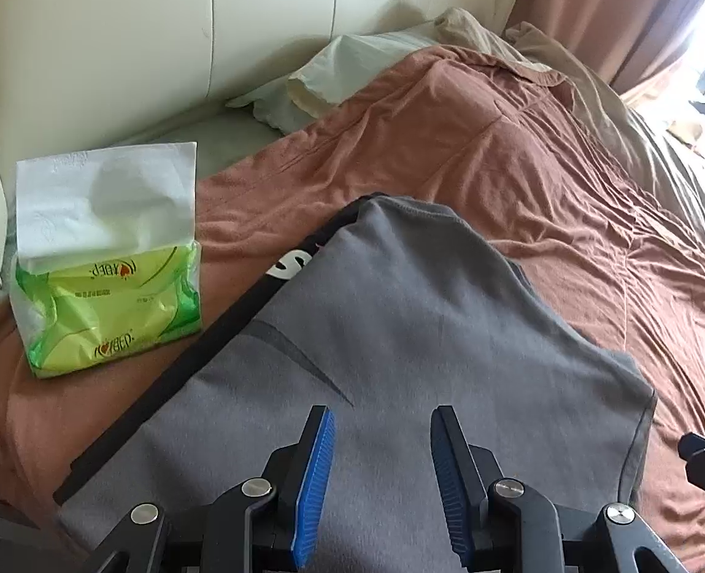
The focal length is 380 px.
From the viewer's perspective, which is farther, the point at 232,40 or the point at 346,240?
the point at 232,40

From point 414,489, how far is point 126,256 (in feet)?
0.666

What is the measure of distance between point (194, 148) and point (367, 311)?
5.85 inches

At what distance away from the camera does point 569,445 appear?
0.626 feet

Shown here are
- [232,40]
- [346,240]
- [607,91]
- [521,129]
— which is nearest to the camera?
[346,240]

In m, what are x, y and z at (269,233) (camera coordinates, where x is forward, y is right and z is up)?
(0.318, -0.072, 0.046)

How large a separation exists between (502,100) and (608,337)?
36.8 cm

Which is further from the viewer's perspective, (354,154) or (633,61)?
(633,61)

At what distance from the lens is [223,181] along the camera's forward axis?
33.2 centimetres

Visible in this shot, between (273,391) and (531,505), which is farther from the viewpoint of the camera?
(273,391)

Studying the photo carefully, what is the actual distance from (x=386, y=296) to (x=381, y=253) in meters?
0.037

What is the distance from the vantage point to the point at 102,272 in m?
0.193

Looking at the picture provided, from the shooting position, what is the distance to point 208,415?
0.535 ft

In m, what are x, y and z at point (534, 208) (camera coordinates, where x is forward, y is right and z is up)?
(0.437, 0.230, 0.104)

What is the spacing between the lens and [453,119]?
0.410 meters

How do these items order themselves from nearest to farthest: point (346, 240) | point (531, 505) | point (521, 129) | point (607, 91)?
point (531, 505) → point (346, 240) → point (521, 129) → point (607, 91)

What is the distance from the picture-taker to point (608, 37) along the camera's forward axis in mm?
903

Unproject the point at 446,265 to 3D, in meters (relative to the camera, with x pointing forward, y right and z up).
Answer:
(0.267, 0.068, 0.015)

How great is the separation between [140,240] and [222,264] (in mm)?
92

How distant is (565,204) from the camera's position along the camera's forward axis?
0.477 meters

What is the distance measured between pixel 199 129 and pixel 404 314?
14.21 inches

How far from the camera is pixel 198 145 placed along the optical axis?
39.4 centimetres

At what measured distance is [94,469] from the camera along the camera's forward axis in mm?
133
